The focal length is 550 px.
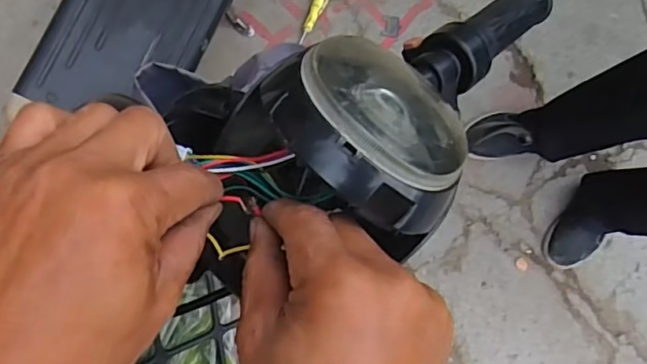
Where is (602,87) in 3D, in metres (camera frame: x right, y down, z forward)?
(0.459, -0.158, 0.926)

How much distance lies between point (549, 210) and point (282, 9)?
0.752 m

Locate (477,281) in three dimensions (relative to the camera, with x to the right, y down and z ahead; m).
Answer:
(0.333, 0.214, 1.229)

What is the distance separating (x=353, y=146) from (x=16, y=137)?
0.138m

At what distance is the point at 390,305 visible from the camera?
8.22 inches

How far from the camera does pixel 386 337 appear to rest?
0.208 metres

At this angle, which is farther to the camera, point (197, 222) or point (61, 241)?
point (197, 222)

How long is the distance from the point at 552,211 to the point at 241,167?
1.133 meters

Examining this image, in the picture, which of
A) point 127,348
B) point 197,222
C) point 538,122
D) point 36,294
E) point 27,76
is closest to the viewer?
point 36,294

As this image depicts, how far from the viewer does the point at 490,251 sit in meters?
1.240

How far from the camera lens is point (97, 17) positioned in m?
0.891

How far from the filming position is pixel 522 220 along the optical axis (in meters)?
1.263

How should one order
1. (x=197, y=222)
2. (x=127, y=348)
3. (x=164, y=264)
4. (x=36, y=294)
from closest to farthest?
1. (x=36, y=294)
2. (x=127, y=348)
3. (x=164, y=264)
4. (x=197, y=222)

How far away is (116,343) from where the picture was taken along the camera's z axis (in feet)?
0.624

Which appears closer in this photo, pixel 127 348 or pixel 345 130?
pixel 127 348

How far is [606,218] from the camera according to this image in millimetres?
1149

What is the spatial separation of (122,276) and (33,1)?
3.872ft

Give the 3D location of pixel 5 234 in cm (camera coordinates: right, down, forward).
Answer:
(-11.0, 1.8, 18.4)

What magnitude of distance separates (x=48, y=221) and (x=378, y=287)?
119 mm

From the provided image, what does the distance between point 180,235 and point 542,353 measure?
3.859 feet

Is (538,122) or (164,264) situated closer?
(164,264)

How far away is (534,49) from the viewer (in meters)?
1.307

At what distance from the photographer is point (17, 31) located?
112.9 centimetres
